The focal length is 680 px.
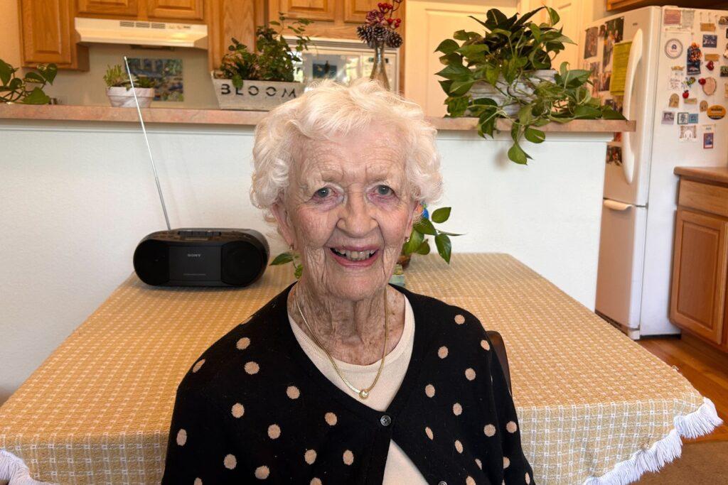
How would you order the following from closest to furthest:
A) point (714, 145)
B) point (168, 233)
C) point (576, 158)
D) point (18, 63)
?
point (168, 233), point (576, 158), point (714, 145), point (18, 63)

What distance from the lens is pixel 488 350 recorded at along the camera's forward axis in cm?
100

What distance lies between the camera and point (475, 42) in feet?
6.20

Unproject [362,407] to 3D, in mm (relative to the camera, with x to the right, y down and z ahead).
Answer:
(-1, 217, 889)

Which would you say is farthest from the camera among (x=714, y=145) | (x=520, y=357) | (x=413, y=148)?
(x=714, y=145)

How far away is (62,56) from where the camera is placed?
3787mm

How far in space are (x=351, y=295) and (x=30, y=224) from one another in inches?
53.4

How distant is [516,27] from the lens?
1.82 metres

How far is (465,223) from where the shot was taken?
2.06 metres

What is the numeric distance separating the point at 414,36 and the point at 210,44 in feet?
4.09

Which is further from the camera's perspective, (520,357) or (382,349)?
(520,357)

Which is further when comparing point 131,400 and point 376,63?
point 376,63

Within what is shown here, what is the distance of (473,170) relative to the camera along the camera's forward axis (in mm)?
2025

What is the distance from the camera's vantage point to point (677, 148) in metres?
3.28

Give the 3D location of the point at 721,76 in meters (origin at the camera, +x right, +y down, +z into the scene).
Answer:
(1.73, -0.80, 3.28)

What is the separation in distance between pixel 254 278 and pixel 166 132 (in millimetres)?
549

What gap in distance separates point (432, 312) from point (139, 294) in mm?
843

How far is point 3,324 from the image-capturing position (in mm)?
1928

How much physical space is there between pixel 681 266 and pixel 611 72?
1039mm

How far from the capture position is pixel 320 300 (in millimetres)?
950

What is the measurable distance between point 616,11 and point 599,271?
144cm

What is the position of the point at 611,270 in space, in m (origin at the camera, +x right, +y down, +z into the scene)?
(1.31, 0.15, 3.59)

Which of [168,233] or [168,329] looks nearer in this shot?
[168,329]
